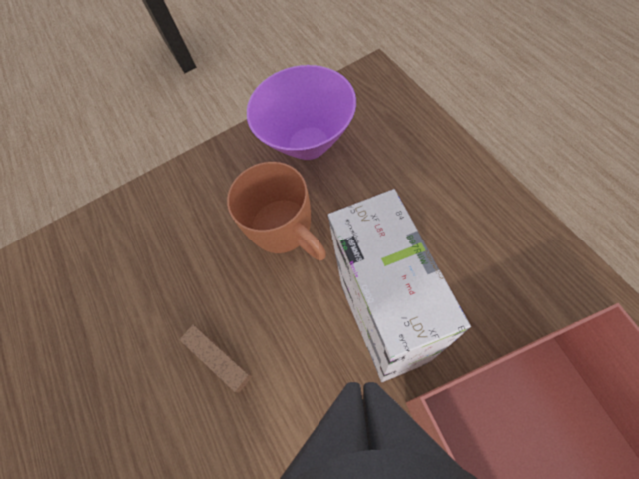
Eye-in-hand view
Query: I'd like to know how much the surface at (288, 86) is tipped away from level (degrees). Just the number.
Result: 63
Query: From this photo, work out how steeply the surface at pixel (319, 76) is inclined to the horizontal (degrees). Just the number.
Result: 66
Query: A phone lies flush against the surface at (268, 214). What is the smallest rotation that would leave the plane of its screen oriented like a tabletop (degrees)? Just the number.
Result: 0
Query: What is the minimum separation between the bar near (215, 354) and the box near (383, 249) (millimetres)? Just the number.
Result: 120
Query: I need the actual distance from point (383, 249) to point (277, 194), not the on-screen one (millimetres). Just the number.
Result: 240
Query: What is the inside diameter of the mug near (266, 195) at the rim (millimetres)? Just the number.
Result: 81
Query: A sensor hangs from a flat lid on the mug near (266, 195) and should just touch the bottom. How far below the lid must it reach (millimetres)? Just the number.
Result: 69
